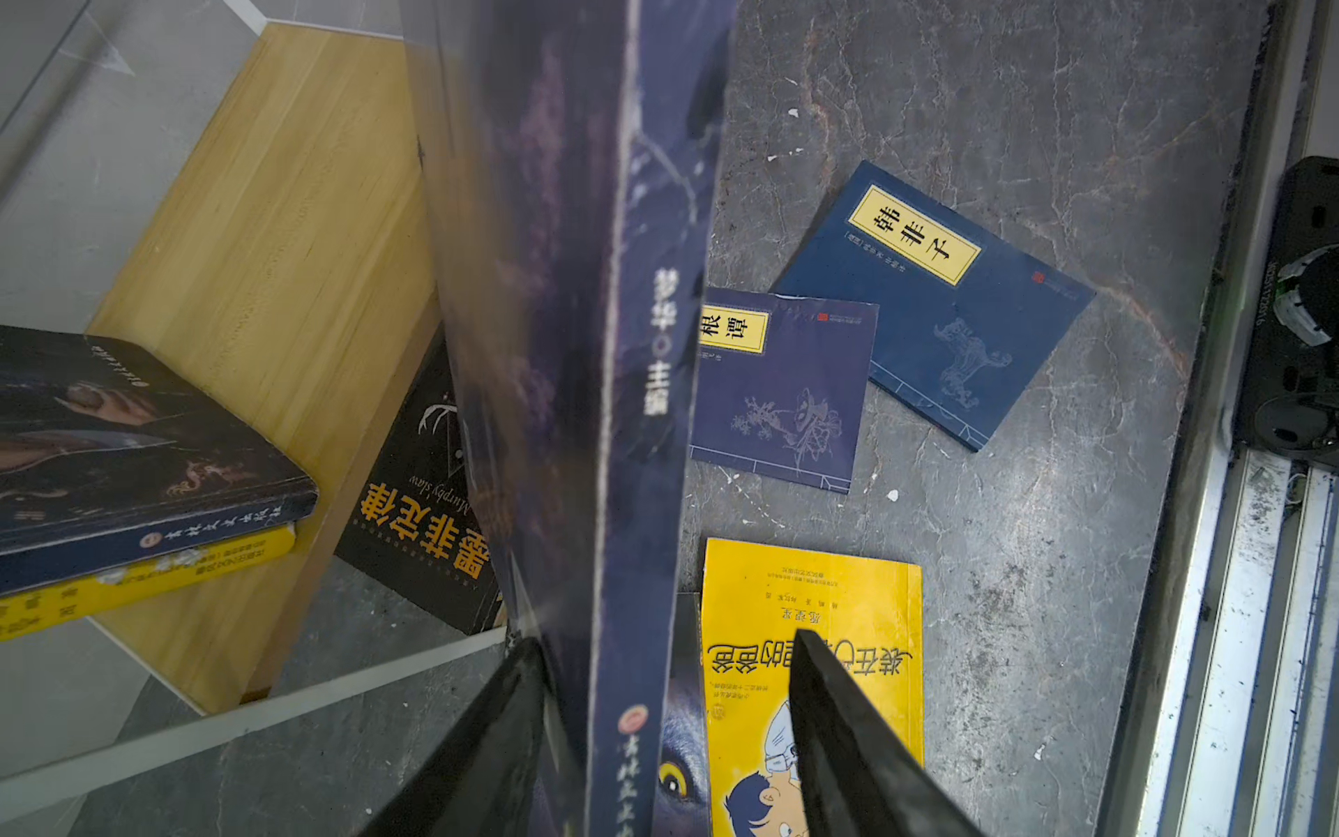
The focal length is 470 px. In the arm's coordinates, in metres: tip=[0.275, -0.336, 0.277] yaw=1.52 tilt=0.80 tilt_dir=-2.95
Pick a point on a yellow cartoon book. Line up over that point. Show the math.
Yellow cartoon book: at (774, 591)
Where the gripper would land: (664, 668)
Offset right in the picture ≈ 0.017 m
Offset up in the picture ≈ -0.001 m
Picture right, in the arm's axes = (cos(yaw), sin(yaw)) = (cos(1.52), sin(1.52)) = (0.051, 0.999)
Picture up, in the arm's axes = (-sin(yaw), cos(yaw)) = (-0.999, 0.051)
Move = offset right · picture right + offset up · picture up = 0.017 · (0.051, 0.999) + (-0.001) · (-0.999, 0.051) = (0.002, 0.017) m
Goal = tip + move = (0.275, -0.336) + (0.002, 0.017) = (0.277, -0.319) m
Distance to move = √(0.002² + 0.017²) = 0.017 m
Lined up before the move (within 0.02 m)? 0.017 < 0.02, so yes
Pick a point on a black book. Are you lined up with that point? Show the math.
Black book: at (137, 472)
Where the gripper would land: (664, 668)
Offset right in the picture ≈ -0.184 m
Offset up in the picture ≈ 0.046 m
Picture right, in the arm's axes = (cos(yaw), sin(yaw)) = (cos(1.52), sin(1.52)) = (0.051, 0.999)
Picture up, in the arm's axes = (-sin(yaw), cos(yaw)) = (-0.999, 0.051)
Move = offset right · picture right + offset up · picture up = -0.184 · (0.051, 0.999) + 0.046 · (-0.999, 0.051) = (-0.055, -0.181) m
Goal = tip + move = (0.275, -0.336) + (-0.055, -0.181) = (0.220, -0.517) m
Distance to move = √((-0.055)² + (-0.181)²) = 0.189 m
Lined up (within 0.02 m)? 0.189 ≥ 0.02, so no
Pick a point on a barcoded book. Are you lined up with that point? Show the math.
Barcoded book: at (978, 309)
Where the gripper would land: (664, 668)
Offset right in the picture ≈ 0.174 m
Offset up in the picture ≈ 0.178 m
Picture right, in the arm's axes = (cos(yaw), sin(yaw)) = (cos(1.52), sin(1.52)) = (0.051, 0.999)
Picture up, in the arm's axes = (-sin(yaw), cos(yaw)) = (-0.999, 0.051)
Move = offset right · picture right + offset up · picture up = 0.174 · (0.051, 0.999) + 0.178 · (-0.999, 0.051) = (-0.169, 0.183) m
Goal = tip + move = (0.275, -0.336) + (-0.169, 0.183) = (0.106, -0.153) m
Distance to move = √((-0.169)² + 0.183²) = 0.249 m
Lined up (within 0.02 m)? 0.249 ≥ 0.02, so no
